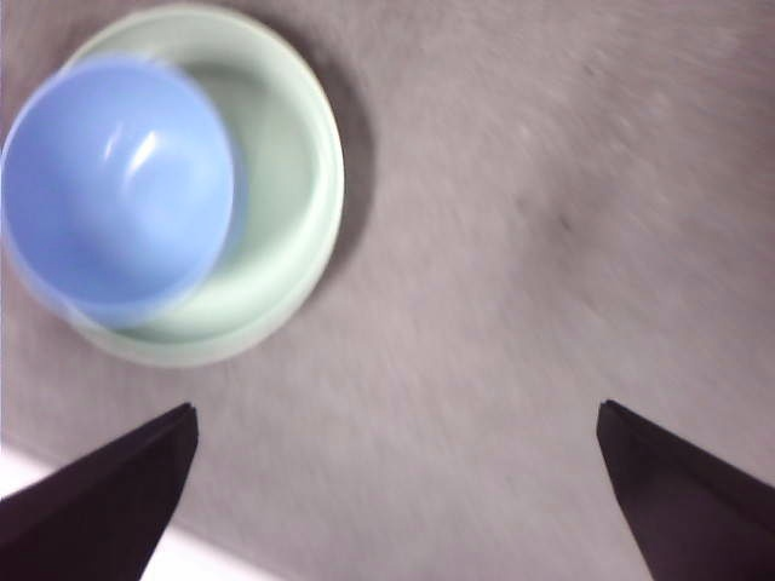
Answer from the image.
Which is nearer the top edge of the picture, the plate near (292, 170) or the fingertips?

The plate near (292, 170)

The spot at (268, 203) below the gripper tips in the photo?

No

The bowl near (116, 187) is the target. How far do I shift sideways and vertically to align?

Left by 0.166 m, up by 0.011 m

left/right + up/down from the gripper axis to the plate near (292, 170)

Left by 0.061 m, up by 0.022 m

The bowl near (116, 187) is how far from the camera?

Roughly 0.324 m

